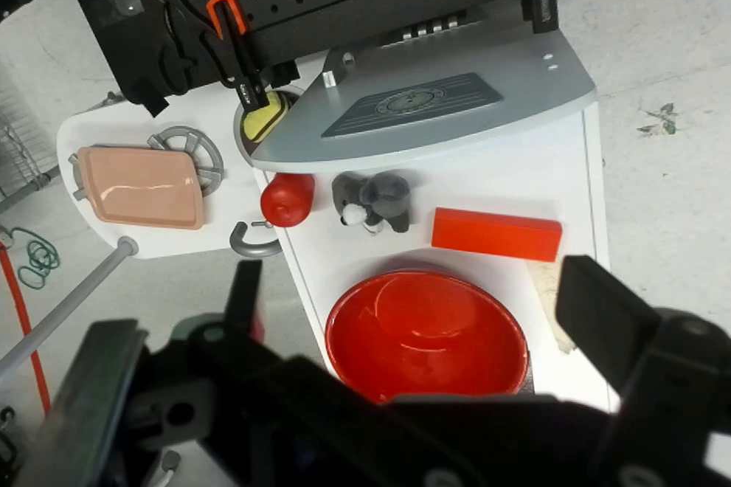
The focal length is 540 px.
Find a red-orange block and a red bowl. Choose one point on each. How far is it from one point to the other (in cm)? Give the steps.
Red-orange block: at (497, 234), depth ~ 40.6 cm
Red bowl: at (427, 335), depth ~ 48.9 cm
Difference in the image plane ~ 10.0 cm
Depth difference = 48.9 - 40.6 = 8.3 cm
Total distance = sqrt(difference in the image plane**2 + depth difference**2) = sqrt(10.0**2 + 8.3**2) = 13.0 cm
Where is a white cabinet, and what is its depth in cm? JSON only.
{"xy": [347, 257], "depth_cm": 46.7}
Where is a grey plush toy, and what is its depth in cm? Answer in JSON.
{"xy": [386, 194], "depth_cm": 38.9}
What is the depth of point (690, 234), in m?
1.192
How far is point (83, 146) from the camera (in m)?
0.970
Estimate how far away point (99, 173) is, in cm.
95.8
